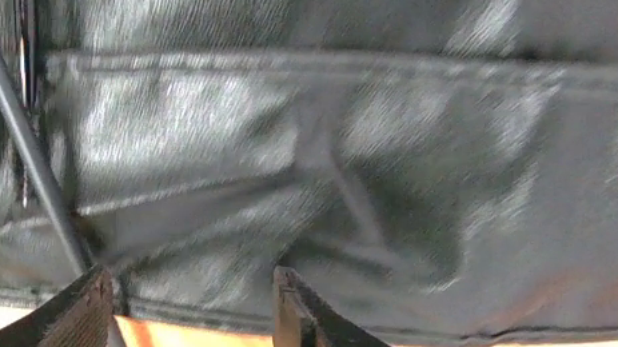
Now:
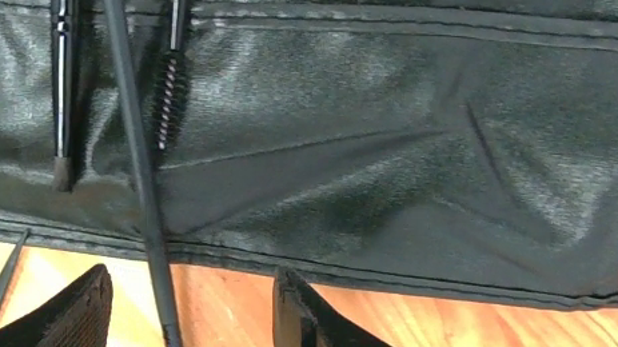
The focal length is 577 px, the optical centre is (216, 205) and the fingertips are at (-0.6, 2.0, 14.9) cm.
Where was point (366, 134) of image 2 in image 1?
[231, 180]
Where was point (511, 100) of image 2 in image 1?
[374, 143]
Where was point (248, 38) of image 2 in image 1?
[104, 86]
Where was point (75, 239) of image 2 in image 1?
out of view
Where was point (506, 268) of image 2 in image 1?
[388, 311]
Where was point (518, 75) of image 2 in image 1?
[379, 116]
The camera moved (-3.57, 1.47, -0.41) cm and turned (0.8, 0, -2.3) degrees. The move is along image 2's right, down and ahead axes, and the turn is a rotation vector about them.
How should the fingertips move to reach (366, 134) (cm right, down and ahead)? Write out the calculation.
In image 1: (231, 180)
Lens distortion: small
Corrected for the turn = (231, 180) rotated by (-0.8, 0, 2.3) degrees = (232, 189)
Parallax in x = 232 - 366 = -134 px
Pixels from centre = 232 - 216 = 16 px
Depth = (focal length × move right - pixels from centre × move ahead) / parallax = (577 × (-3.57) - 16 × (-0.41)) / (-134) = (-2059.89 - (-6.56)) / (-134) = -2053.33 / (-134) = 15.3 cm
Right of the camera = (x - centre x) × depth / focal length = (366 - 216) × 15.3 / 577 = 4.0 cm
Down from the camera = (y - centre y) × depth / focal length = (134 - 205) × 15.3 / 577 = -1.9 cm
Offset = (right, down, depth) - fingertips = (4.0, -1.9, 15.3) - (-0.6, 2.0, 14.9) = (4.6, -3.9, 0.4) cm
Between the fingers? no
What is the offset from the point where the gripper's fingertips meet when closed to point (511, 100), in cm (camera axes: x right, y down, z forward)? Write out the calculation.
In image 1: (374, 143)
Lens distortion: small
Corrected for the turn = (374, 143) rotated by (-0.8, 0, 2.3) degrees = (376, 158)
Parallax in x = 376 - 511 = -135 px
Pixels from centre = 376 - 216 = 160 px
Depth = (focal length × move right - pixels from centre × move ahead) / parallax = (577 × (-3.57) - 160 × (-0.41)) / (-135) = (-2059.89 - (-65.6)) / (-135) = -1994.29 / (-135) = 14.8 cm
Right of the camera = (x - centre x) × depth / focal length = (511 - 216) × 14.8 / 577 = 7.6 cm
Down from the camera = (y - centre y) × depth / focal length = (100 - 205) × 14.8 / 577 = -2.7 cm
Offset = (right, down, depth) - fingertips = (7.6, -2.7, 14.8) - (-0.6, 2.0, 14.9) = (8.2, -4.7, -0.1) cm
Between the fingers? no
